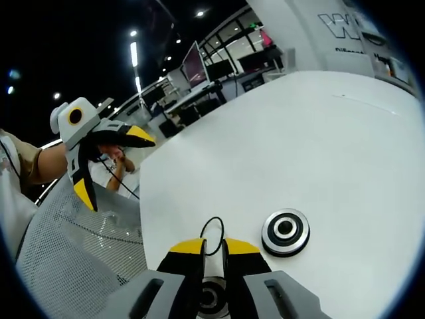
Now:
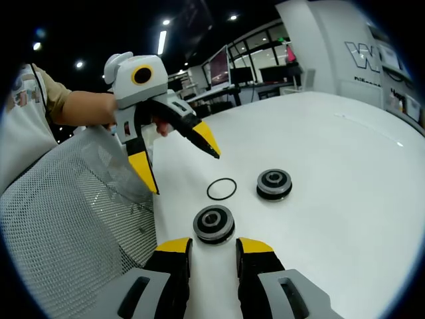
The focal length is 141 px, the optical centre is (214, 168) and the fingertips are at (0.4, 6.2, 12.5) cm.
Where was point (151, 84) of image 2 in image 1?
[85, 120]
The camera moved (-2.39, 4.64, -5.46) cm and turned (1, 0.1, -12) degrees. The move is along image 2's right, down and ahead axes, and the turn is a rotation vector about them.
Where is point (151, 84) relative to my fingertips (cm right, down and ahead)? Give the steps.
Same point in image 1: (85, 120)
Lens distortion: too large to triangulate
Estimated depth ≈ 14.4 cm
Right of the camera ≈ -8.0 cm
Down from the camera ≈ -10.7 cm
Offset = (right, down, depth) − fingertips = (-8.0, -10.7, 14.4) − (0.4, 6.2, 12.5) = (-8.4, -16.9, 1.9) cm
Between the fingers? no
